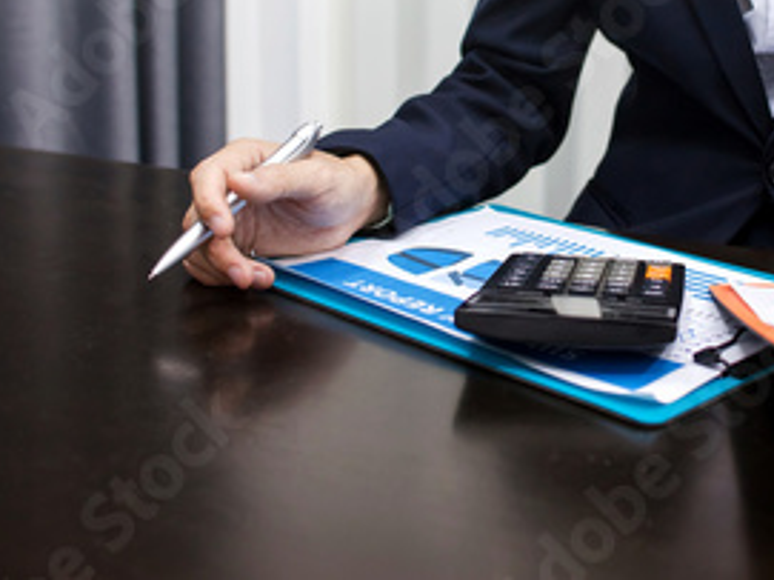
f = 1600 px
Judging from the image, how far is the blue folder @ (515, 367) from the black calculator @ (578, 301)? No need to be exact. -> roughly 53 mm
Which is closer: the blue folder @ (515, 367), the document @ (475, 258)? -> the blue folder
Give me the depth of the black calculator. No need to be exact. -> roughly 935 mm
